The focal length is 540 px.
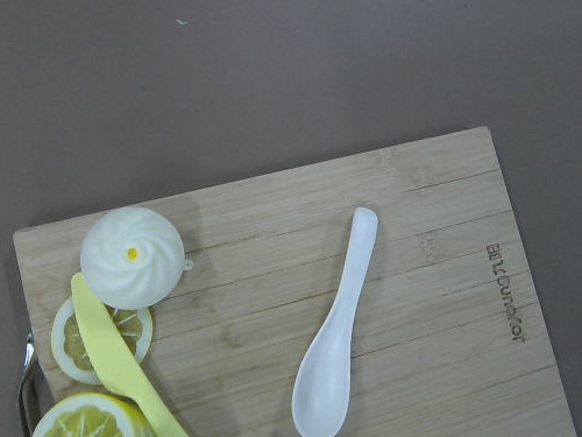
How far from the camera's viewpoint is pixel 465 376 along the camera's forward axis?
1.219 feet

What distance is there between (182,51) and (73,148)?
0.327 feet

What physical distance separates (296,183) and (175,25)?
0.466 feet

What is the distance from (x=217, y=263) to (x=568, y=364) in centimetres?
26.5

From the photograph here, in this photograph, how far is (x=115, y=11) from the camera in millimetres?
372

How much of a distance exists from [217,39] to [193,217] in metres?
0.13

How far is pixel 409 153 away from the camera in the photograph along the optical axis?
1.259 ft

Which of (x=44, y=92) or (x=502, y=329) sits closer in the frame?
(x=44, y=92)

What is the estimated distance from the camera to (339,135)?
1.280 ft

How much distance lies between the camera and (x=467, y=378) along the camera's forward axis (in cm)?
37.2

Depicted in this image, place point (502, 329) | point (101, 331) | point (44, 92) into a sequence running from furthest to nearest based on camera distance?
point (502, 329) > point (44, 92) > point (101, 331)

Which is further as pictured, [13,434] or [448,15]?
[448,15]

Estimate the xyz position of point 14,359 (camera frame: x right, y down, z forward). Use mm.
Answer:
(-169, 86, 332)

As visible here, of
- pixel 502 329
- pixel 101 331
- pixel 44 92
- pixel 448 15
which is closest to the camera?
pixel 101 331

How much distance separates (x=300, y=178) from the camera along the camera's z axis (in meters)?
0.37

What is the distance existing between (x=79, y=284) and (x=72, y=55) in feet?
0.51

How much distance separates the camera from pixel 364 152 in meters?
0.39

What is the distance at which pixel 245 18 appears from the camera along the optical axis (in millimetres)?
389

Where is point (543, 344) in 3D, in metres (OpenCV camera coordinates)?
(0.178, 0.089, 0.386)

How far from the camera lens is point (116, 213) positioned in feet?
1.02

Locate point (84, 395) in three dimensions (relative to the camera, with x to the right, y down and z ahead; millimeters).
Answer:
(-117, 100, 308)

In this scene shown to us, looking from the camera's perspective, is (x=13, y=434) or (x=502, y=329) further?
(x=502, y=329)

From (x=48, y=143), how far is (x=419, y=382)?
0.958ft
